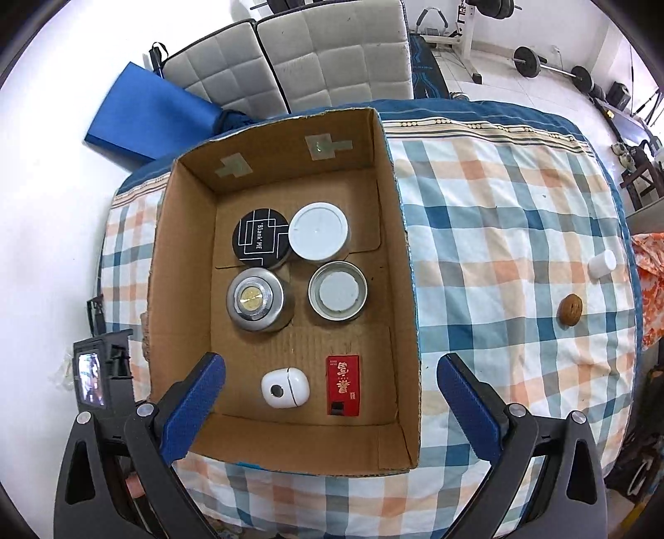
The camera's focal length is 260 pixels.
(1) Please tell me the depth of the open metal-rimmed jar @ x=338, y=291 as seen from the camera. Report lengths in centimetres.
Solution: 27.9 centimeters
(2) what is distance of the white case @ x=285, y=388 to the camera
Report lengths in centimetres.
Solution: 26.3 centimeters
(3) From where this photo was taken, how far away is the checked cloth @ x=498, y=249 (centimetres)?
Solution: 27.2 centimeters
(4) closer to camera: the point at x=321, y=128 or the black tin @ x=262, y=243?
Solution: the point at x=321, y=128
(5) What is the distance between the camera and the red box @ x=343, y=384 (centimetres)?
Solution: 26.7 centimeters
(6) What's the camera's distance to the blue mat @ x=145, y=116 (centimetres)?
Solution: 50.2 centimeters
